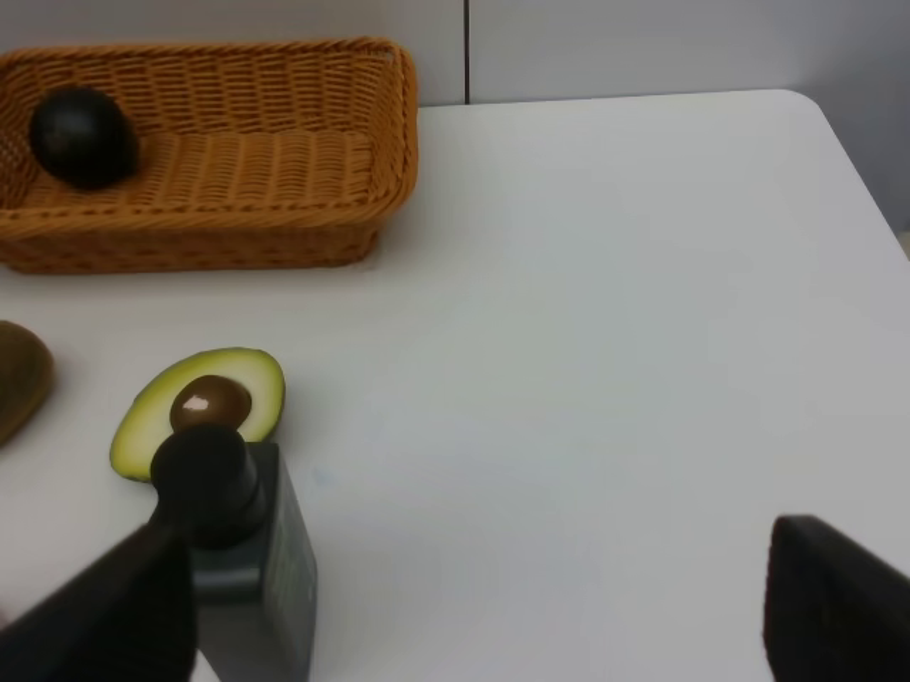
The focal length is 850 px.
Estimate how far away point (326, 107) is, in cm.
63.7
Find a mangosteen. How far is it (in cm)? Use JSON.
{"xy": [83, 135], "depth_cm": 57.8}
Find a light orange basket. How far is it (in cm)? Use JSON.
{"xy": [215, 242], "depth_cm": 51.2}
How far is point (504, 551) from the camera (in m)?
0.412
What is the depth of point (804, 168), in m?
0.616
